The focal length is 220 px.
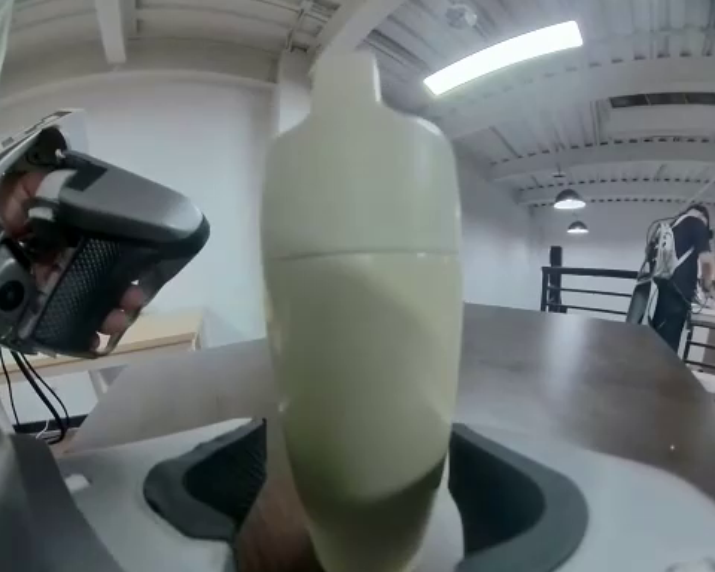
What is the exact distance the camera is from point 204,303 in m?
1.391

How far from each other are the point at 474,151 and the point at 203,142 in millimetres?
3712

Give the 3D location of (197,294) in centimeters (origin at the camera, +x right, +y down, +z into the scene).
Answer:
(-111.0, 3.1, 136.3)

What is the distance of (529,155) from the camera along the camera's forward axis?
3009 mm

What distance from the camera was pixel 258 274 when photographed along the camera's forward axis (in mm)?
1610

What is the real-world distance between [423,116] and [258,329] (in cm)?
303.5

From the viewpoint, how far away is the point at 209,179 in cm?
138.6

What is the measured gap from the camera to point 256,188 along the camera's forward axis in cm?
158.4

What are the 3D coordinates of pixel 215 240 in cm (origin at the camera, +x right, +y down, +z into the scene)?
(-99.6, -34.3, 143.1)

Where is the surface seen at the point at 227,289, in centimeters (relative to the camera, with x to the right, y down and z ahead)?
(-93.7, 0.9, 148.3)

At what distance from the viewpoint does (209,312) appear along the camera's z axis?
1.409m

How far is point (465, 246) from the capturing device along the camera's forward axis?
124.10 inches

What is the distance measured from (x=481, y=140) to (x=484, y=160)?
2.182 ft

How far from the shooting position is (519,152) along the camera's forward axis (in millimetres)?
3023

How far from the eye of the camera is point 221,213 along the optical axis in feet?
4.746

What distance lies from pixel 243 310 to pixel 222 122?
1463 mm
